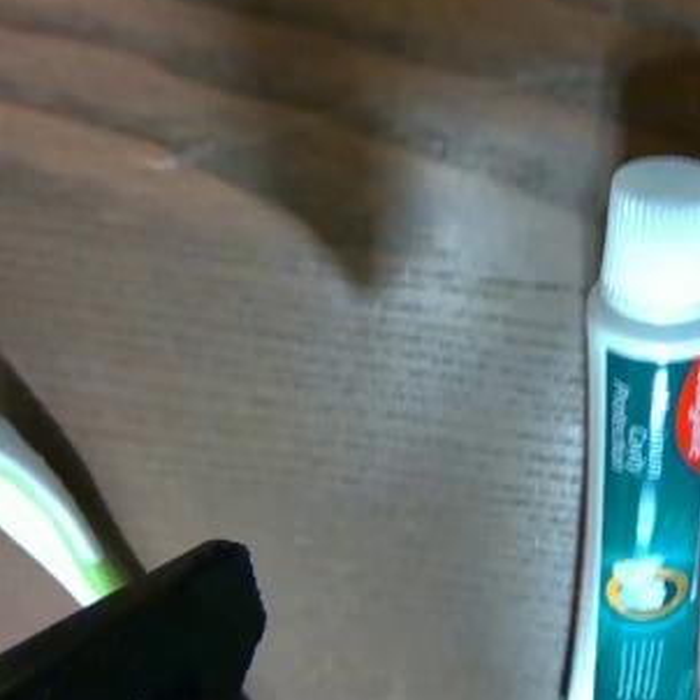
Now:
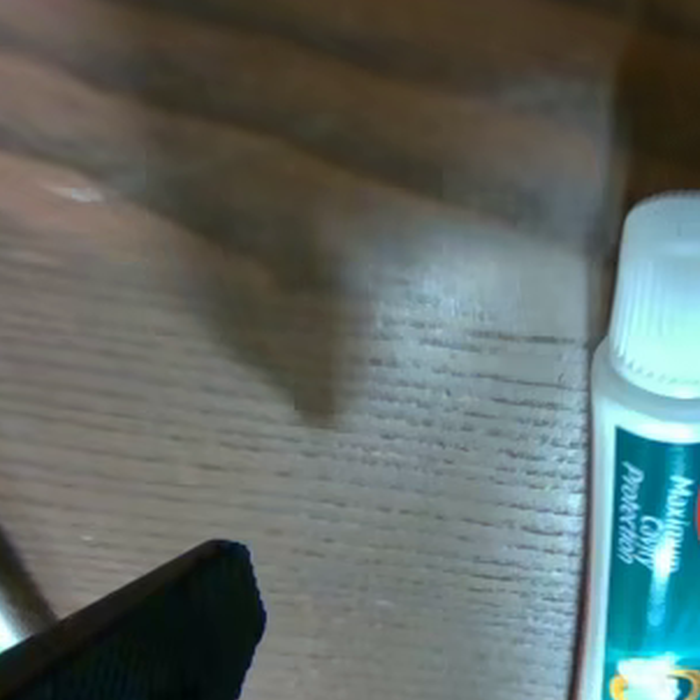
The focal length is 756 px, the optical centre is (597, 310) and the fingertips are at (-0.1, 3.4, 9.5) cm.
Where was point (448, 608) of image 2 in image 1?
[467, 530]
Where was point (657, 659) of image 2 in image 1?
[646, 560]
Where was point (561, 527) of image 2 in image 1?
[564, 455]
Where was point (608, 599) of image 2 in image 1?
[603, 507]
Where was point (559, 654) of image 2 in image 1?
[564, 574]
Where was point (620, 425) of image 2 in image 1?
[609, 347]
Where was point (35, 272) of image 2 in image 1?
[120, 231]
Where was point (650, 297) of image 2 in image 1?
[632, 240]
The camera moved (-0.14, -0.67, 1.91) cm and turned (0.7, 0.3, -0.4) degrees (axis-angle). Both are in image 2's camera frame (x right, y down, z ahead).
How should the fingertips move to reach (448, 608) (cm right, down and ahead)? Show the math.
Same point in image 1: (467, 530)
Lens distortion: small
With the camera's turn undone = (467, 530) rotated by (-0.7, -0.3, 0.4) degrees = (461, 539)
Parallax in y = 539 - 608 = -69 px
Pixels from centre = 539 - 310 = 229 px
Depth = (focal length · move down - pixels from centre · move ahead) / parallax = (756 · (-0.67) - 229 · 1.91) / (-69) = (-506.52 - 437.39) / (-69) = -943.91 / (-69) = 13.7 cm
Right of the camera = (x - centre x) · depth / focal length = (448 - 597) · 13.7 / 756 = -2.7 cm
Down from the camera = (y - centre y) · depth / focal length = (608 - 310) · 13.7 / 756 = 5.4 cm
From the fingertips = (right, down, depth) - fingertips = (-2.7, 5.4, 13.7) - (-0.1, 3.4, 9.5) = (-2.6, 2.0, 4.2) cm
Between the fingers? no
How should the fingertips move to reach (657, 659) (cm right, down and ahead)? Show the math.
Same point in image 1: (646, 560)
Lens distortion: small
With the camera's turn undone = (646, 560) rotated by (-0.7, -0.3, 0.4) degrees = (640, 571)
Parallax in y = 571 - 659 = -88 px
Pixels from centre = 571 - 310 = 261 px
Depth = (focal length · move down - pixels from centre · move ahead) / parallax = (756 · (-0.67) - 261 · 1.91) / (-88) = (-506.52 - 498.51) / (-88) = -1005.03 / (-88) = 11.4 cm
Right of the camera = (x - centre x) · depth / focal length = (657 - 597) · 11.4 / 756 = 0.9 cm
Down from the camera = (y - centre y) · depth / focal length = (659 - 310) · 11.4 / 756 = 5.3 cm
From the fingertips = (right, down, depth) - fingertips = (0.9, 5.3, 11.4) - (-0.1, 3.4, 9.5) = (1.0, 1.9, 1.9) cm
Between the fingers? no
